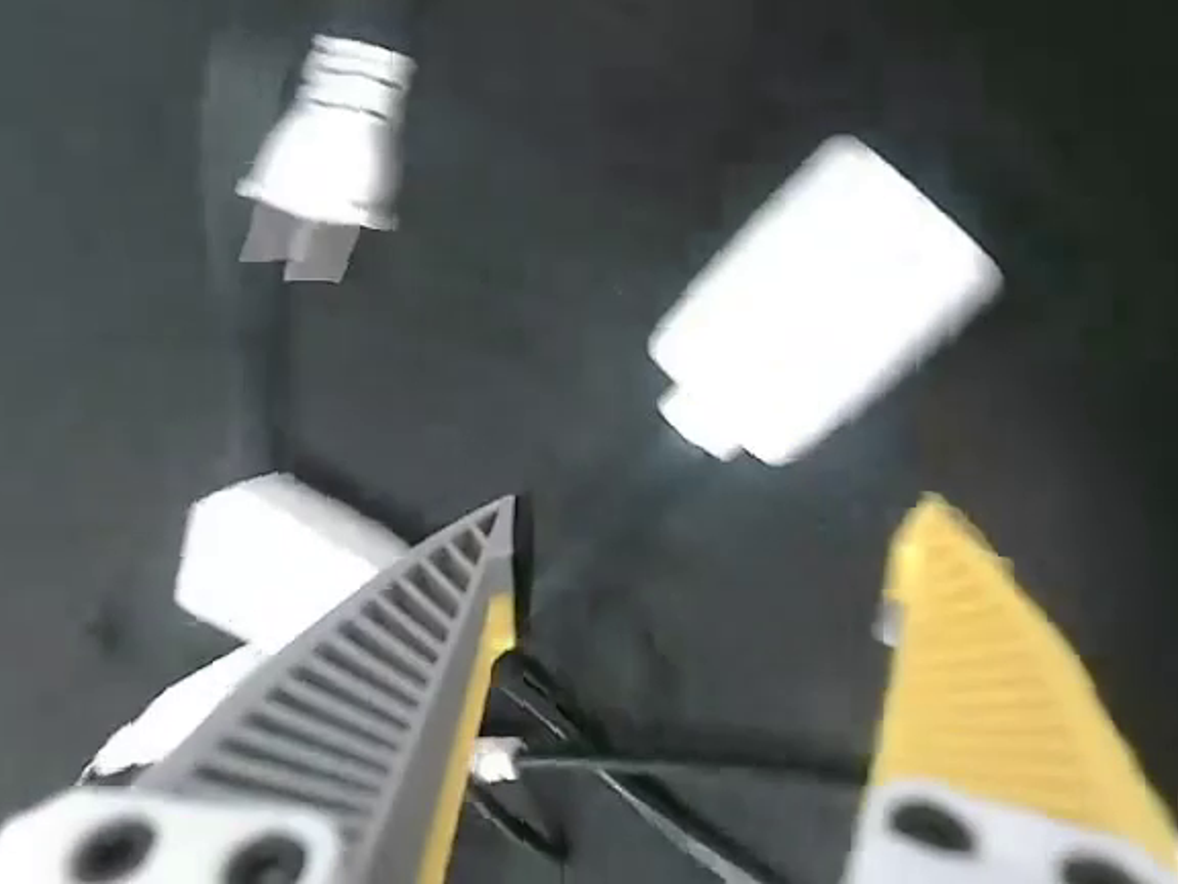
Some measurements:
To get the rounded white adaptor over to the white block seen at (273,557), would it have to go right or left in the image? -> left
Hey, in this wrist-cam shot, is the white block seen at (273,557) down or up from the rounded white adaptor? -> down
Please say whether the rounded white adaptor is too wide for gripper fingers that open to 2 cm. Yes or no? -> yes
